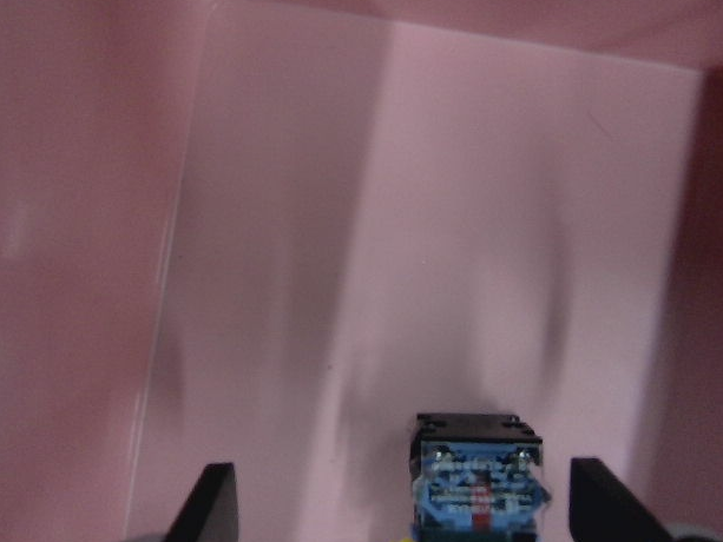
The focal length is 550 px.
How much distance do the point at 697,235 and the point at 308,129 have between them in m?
0.12

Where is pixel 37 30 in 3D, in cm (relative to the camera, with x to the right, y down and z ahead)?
(-6.4, -4.8, 10.8)

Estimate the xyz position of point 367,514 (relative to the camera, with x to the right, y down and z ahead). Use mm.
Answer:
(2, 79, 177)

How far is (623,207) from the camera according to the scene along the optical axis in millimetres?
171

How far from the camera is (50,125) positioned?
11.7cm

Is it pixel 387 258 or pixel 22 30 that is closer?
pixel 22 30

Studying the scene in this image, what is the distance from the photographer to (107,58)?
0.13 m

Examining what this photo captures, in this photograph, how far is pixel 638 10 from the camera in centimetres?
14.5

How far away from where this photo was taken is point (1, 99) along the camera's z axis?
10.2 centimetres

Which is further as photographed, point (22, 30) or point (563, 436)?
point (563, 436)

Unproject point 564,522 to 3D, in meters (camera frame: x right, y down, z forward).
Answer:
(0.065, 0.081, 0.175)

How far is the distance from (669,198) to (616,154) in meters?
0.02

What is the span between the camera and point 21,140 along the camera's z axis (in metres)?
0.11

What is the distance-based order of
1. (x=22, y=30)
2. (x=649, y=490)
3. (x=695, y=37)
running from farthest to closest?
(x=649, y=490), (x=695, y=37), (x=22, y=30)

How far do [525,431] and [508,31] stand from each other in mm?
119

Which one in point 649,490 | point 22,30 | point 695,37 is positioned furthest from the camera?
point 649,490

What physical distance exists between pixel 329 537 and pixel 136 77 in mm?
151

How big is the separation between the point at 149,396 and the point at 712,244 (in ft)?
0.61

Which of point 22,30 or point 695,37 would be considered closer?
point 22,30

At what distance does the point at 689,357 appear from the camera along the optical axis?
17.1 cm

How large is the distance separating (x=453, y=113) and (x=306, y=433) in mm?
112

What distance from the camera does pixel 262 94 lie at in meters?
0.17

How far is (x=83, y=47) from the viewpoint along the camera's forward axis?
12.3 cm
